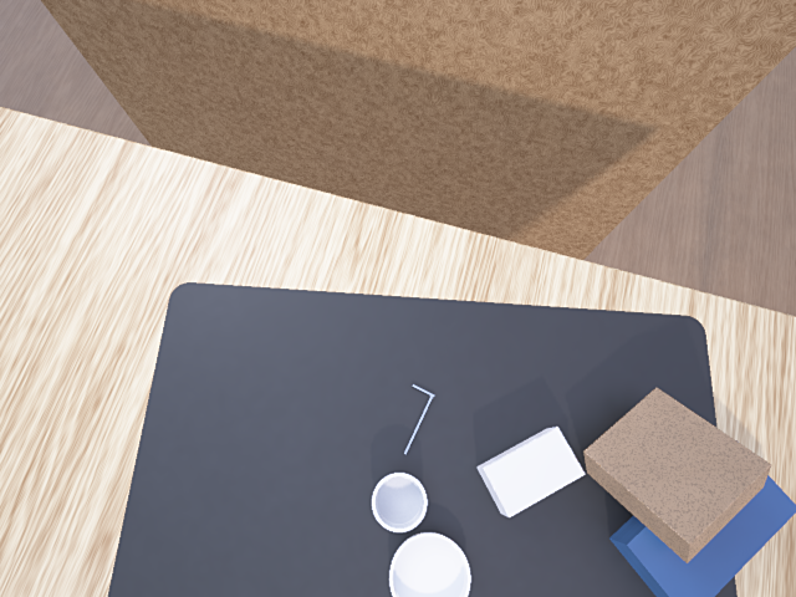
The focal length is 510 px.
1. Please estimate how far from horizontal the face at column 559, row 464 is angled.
0 degrees
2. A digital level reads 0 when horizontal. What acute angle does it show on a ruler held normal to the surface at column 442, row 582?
90 degrees
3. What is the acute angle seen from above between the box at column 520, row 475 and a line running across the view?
27 degrees
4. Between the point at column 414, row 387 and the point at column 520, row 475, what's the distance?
9.5 centimeters
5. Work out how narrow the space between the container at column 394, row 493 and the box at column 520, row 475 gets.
4.2 centimeters
